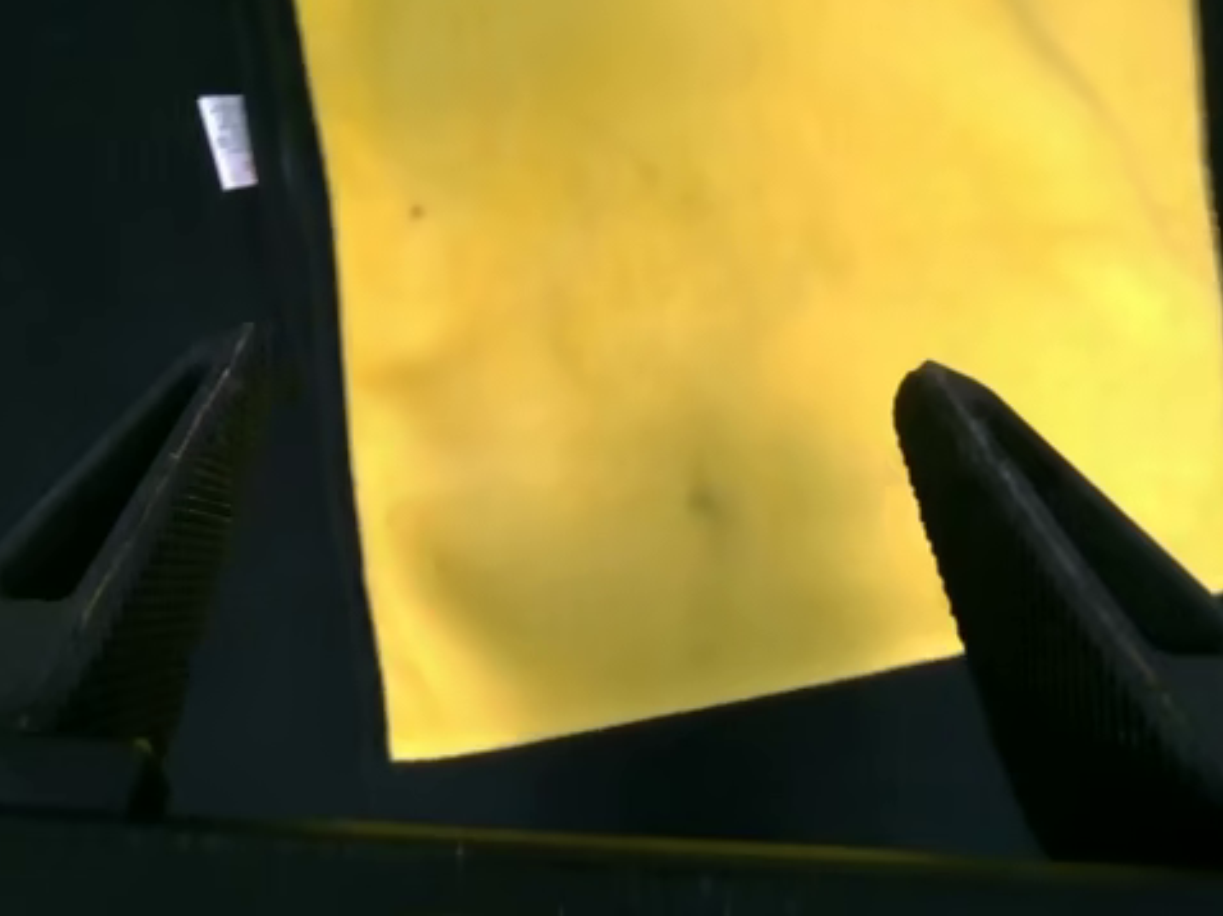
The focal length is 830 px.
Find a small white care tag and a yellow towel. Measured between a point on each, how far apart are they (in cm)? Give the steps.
Small white care tag: pixel (218, 106), depth ≈ 22.8 cm
Yellow towel: pixel (707, 200), depth ≈ 24.2 cm
Offset in the image plane ≈ 14.0 cm
Depth offset = 24.2 − 22.8 = 1.4 cm
Straight-line distance = √(offset in the image plane² + depth offset²) = √(14.0² + 1.4²) = 14.1 cm
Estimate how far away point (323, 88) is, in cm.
22.7
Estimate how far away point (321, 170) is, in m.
0.231
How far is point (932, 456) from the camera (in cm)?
10.7
